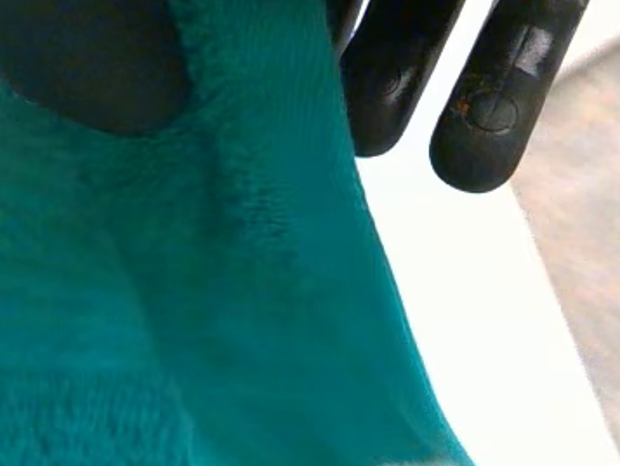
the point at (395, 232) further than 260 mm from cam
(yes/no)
Yes
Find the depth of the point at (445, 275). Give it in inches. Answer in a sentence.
Along the camera's viewing axis, the point at (445, 275) is 19.9 in out.
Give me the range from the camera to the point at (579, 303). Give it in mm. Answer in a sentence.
The distance from the camera to the point at (579, 303) is 702 mm.
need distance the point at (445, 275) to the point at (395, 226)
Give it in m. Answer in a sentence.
The direct distance between the point at (445, 275) and the point at (395, 226) works out to 0.062 m.
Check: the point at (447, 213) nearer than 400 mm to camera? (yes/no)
No
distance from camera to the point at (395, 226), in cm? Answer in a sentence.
The point at (395, 226) sits 47.4 cm from the camera.
